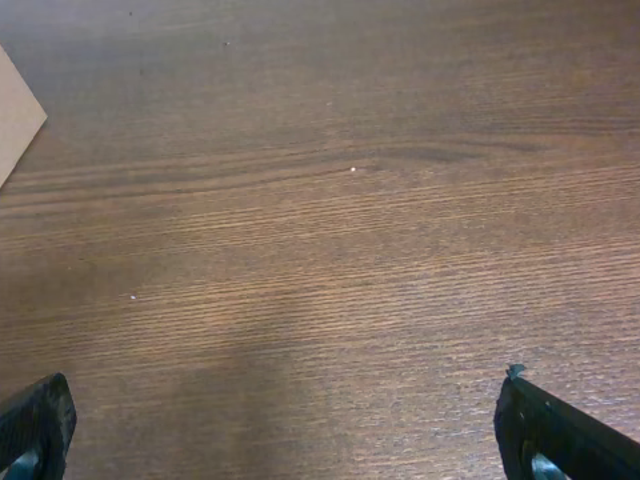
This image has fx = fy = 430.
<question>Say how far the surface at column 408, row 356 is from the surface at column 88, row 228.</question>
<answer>18.4 cm</answer>
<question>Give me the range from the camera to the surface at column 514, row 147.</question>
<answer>27.1 cm</answer>
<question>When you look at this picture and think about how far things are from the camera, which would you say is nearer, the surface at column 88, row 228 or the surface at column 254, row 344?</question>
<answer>The surface at column 254, row 344</answer>
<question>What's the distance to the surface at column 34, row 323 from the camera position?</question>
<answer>20.3 cm</answer>
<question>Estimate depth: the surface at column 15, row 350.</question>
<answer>19.5 cm</answer>
